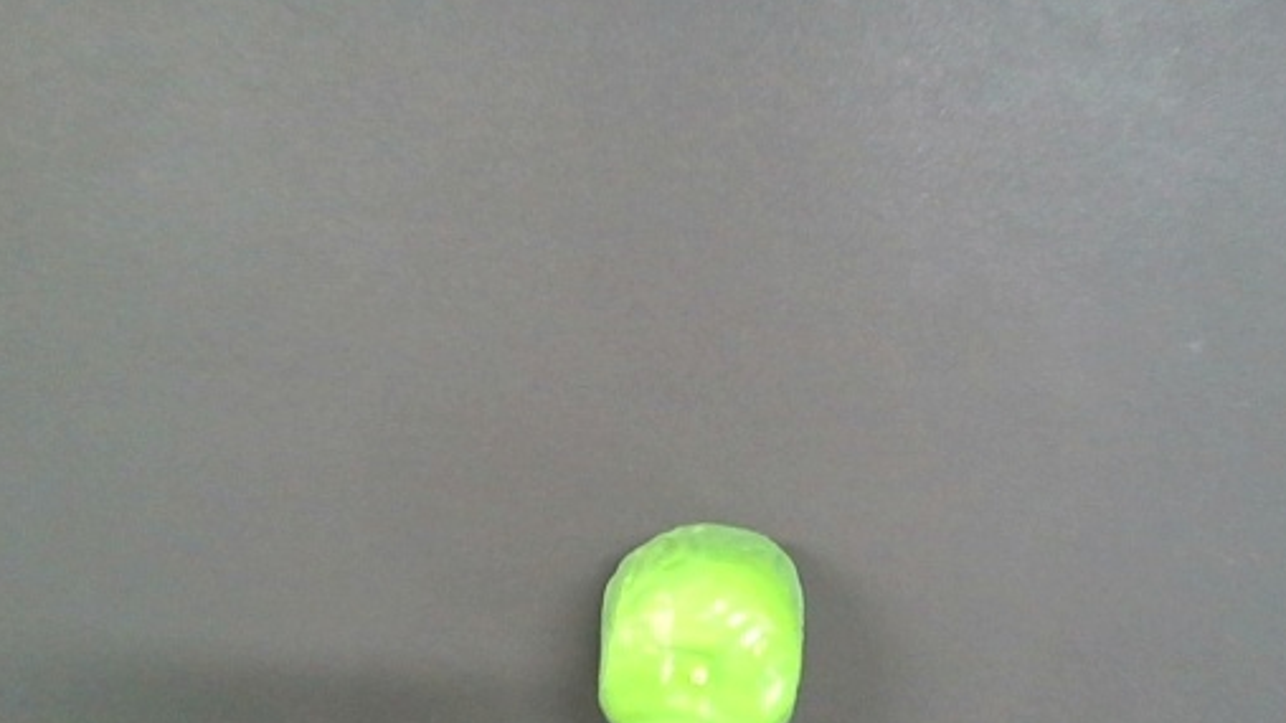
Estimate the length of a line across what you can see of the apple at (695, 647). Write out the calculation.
Physical span ≈ 6.3 cm
Opposite edges: (602, 641), (802, 654)
Span in the image = √((802 − 602)² + (654 − 641)²) = 200 px
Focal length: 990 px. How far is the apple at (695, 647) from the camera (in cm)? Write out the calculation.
Distance from the camera = focal length × physical span ÷ span in the image = 990 × 6.3 ÷ 200 = 31.2 cm
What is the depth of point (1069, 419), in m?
0.341
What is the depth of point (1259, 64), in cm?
32.3
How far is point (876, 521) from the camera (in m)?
0.348
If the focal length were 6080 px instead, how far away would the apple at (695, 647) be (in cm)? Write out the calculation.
Distance from the camera = focal length × physical span ÷ span in the image = 6080 × 6.3 ÷ 200 = 191.5 cm
